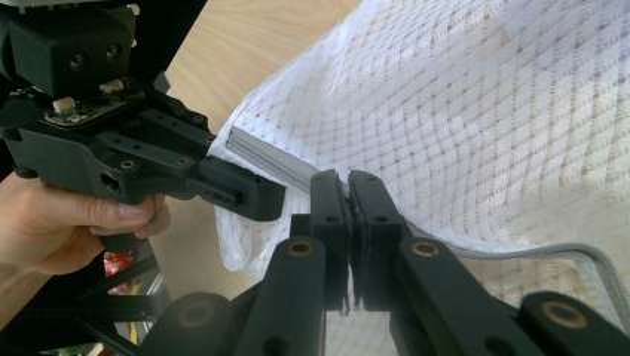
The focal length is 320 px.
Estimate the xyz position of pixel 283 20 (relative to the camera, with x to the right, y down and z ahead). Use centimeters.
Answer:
(-2.6, -13.4, 27.2)

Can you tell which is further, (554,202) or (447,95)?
(447,95)

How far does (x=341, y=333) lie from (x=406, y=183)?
0.080 metres

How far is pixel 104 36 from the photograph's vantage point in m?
0.131

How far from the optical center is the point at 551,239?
116mm

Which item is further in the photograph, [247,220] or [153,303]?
[153,303]

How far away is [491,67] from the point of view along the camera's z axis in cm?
14.2

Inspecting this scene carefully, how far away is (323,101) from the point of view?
154 mm

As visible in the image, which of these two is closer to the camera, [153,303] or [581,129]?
[581,129]

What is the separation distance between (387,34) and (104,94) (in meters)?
0.140

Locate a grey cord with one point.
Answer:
(535, 251)

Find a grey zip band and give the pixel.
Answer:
(271, 163)

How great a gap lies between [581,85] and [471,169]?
49mm

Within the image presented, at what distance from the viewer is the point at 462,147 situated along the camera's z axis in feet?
0.472

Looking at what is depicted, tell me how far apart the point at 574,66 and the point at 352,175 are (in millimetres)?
102

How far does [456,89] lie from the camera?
14.9 centimetres

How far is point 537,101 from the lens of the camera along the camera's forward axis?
13.0cm

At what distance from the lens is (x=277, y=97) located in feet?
0.441

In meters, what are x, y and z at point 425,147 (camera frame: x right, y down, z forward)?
(0.053, -0.014, 0.153)
